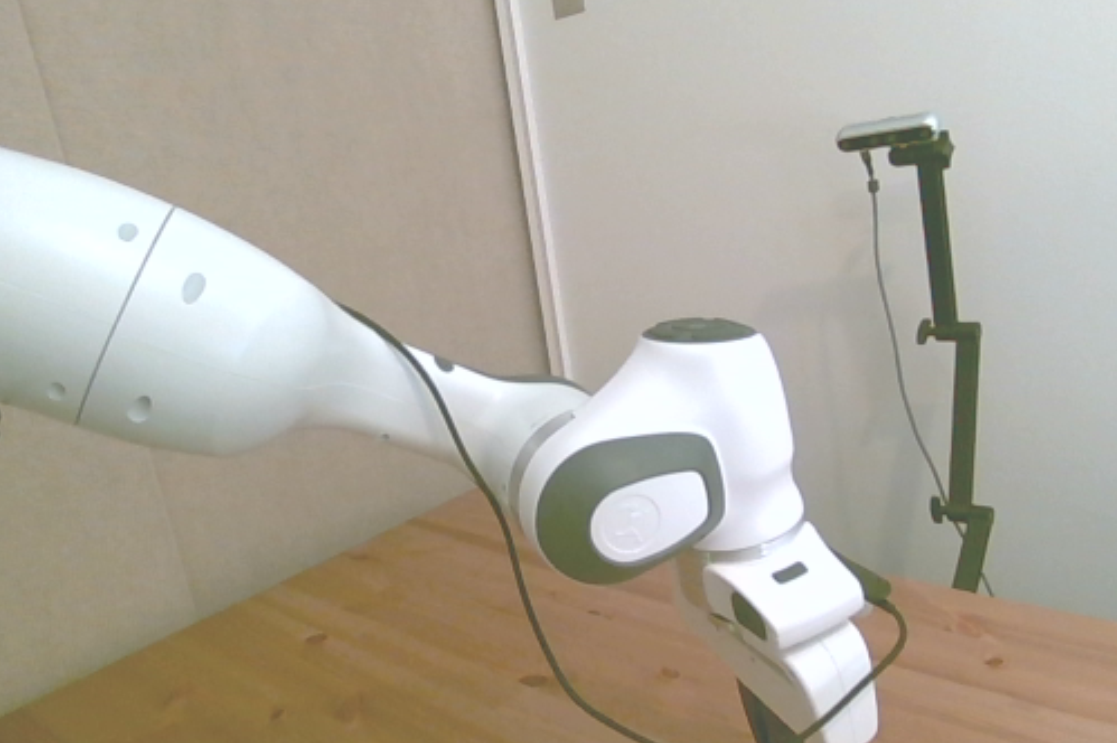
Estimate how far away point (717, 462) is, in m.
0.491
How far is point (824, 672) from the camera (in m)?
0.495
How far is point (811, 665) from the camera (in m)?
0.494
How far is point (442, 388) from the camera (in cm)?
54.2
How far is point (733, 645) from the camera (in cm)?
59.2
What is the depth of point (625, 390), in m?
0.494
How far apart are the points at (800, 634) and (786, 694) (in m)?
0.068
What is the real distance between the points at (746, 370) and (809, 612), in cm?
14.0
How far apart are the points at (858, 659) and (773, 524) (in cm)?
8.8
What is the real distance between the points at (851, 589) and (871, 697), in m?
0.063
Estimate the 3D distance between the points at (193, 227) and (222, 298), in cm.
3.8
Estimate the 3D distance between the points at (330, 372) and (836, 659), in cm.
31.9
